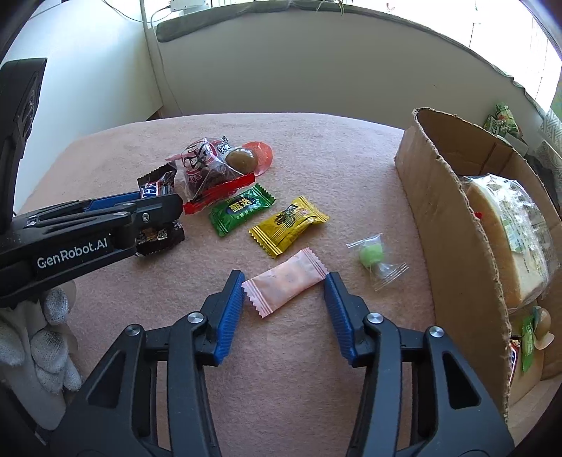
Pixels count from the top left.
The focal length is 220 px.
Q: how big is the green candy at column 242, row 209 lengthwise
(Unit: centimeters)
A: 4.7 centimeters
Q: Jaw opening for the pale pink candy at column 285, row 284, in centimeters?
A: 2.1 centimeters
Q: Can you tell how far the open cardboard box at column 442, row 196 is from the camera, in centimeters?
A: 9.5 centimeters
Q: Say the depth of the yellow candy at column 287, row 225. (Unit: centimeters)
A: 13.5 centimeters
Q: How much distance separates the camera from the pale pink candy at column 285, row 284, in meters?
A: 0.116 meters
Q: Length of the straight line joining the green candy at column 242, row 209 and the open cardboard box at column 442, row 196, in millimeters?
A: 128 millimeters
